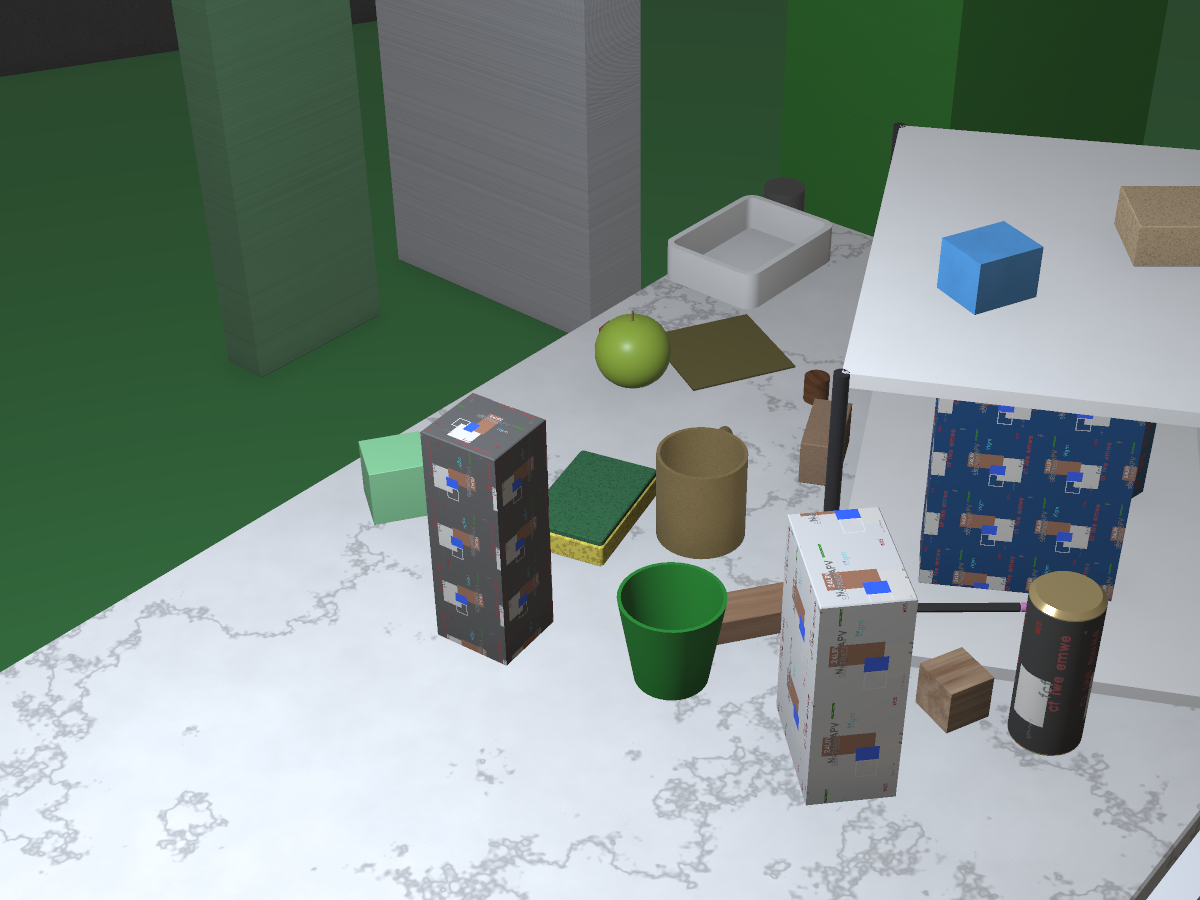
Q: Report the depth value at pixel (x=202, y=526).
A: 8.3 ft
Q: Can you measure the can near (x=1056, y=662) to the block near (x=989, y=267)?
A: 0.9 ft
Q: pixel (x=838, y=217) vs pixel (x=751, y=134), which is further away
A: Pixel (x=751, y=134)
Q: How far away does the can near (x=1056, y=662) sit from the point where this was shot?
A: 3.9 ft
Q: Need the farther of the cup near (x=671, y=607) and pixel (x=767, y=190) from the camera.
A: Pixel (x=767, y=190)
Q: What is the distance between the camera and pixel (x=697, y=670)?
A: 4.2 ft
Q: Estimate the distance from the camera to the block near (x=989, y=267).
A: 4.1 ft
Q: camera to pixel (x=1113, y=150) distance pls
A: 4.9 ft
